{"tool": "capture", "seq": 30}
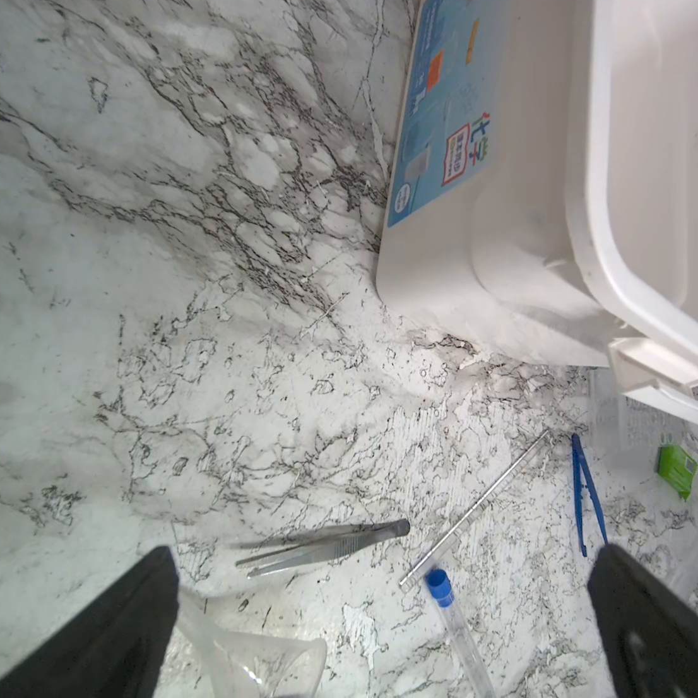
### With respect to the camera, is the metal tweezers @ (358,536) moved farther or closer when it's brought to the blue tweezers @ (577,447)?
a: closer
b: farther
b

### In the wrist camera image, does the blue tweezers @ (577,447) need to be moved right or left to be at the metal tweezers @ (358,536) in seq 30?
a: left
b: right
a

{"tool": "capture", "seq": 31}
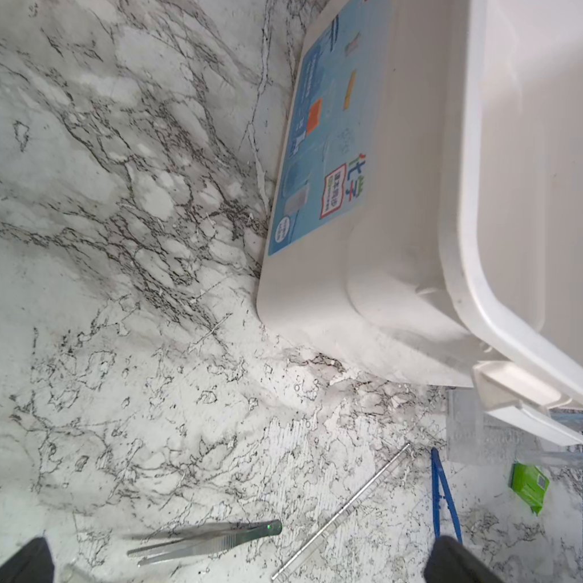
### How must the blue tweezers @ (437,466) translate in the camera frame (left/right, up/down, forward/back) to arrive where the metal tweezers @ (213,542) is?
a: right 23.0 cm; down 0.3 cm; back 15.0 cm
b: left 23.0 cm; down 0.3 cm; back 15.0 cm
b

